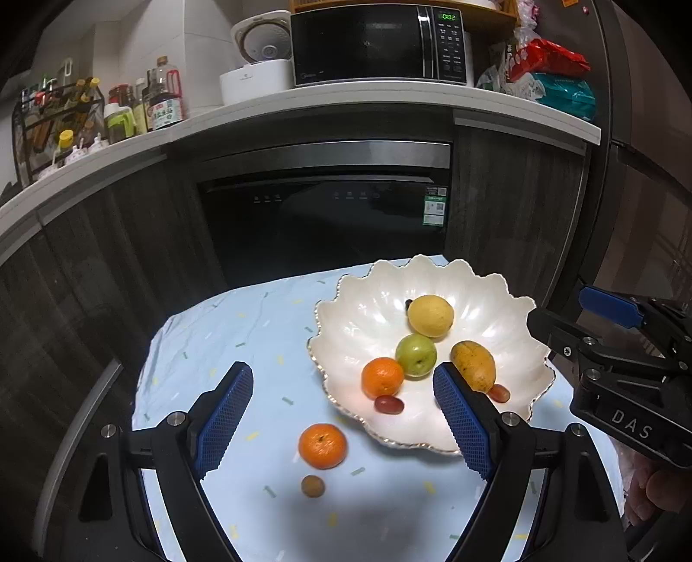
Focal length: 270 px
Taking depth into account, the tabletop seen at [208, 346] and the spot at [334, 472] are 0.253 meters apart.
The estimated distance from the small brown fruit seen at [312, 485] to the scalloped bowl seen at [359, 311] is 0.223 meters.
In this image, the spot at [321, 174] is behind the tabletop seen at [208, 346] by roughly 0.151 meters.
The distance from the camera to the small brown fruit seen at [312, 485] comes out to 0.194 meters.
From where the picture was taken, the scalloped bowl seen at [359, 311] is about 0.352 meters away.
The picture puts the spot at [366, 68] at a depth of 0.472 meters.
